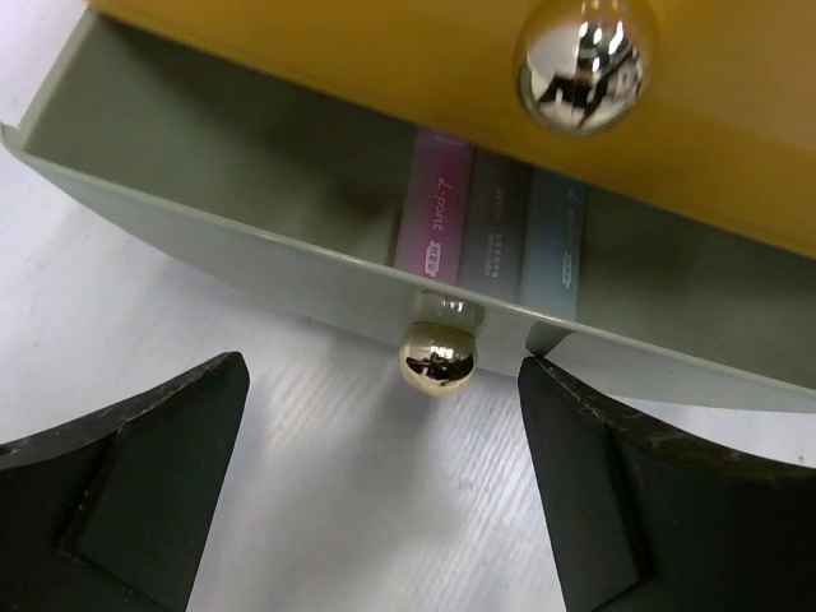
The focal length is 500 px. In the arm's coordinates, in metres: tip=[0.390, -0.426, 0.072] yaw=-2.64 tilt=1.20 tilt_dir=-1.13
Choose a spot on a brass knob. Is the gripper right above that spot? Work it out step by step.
Brass knob: at (584, 51)
Where the gripper would land: (366, 391)
Gap right in the image ≈ 0.023 m
Gap up in the image ≈ 0.035 m
Image right, in the arm's axes = (cos(yaw), sin(yaw)) = (cos(-2.64), sin(-2.64)) = (-0.877, -0.481)
Image up, in the arm's axes = (-sin(yaw), cos(yaw)) = (0.481, -0.877)
Move = gap right × image right + gap up × image up = 0.023 × (-0.877, -0.481) + 0.035 × (0.481, -0.877) = (-0.003, -0.042) m
Goal = tip + move = (0.390, -0.426) + (-0.003, -0.042) = (0.387, -0.468) m
Length of the move = √((-0.003)² + (-0.042)²) = 0.042 m
Lined up (within 0.02 m)? 0.042 ≥ 0.02, so no
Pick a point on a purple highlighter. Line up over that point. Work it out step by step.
Purple highlighter: at (431, 228)
Where the gripper would land: (366, 391)
Gap right in the image ≈ 0.020 m
Gap up in the image ≈ 0.054 m
Image right, in the arm's axes = (cos(yaw), sin(yaw)) = (cos(-2.64), sin(-2.64)) = (-0.877, -0.481)
Image up, in the arm's axes = (-sin(yaw), cos(yaw)) = (0.481, -0.877)
Move = gap right × image right + gap up × image up = 0.020 × (-0.877, -0.481) + 0.054 × (0.481, -0.877) = (0.008, -0.057) m
Goal = tip + move = (0.390, -0.426) + (0.008, -0.057) = (0.398, -0.483) m
Length of the move = √(0.008² + (-0.057)²) = 0.058 m
Lined up to begin with (within 0.02 m)? 0.058 ≥ 0.02, so no
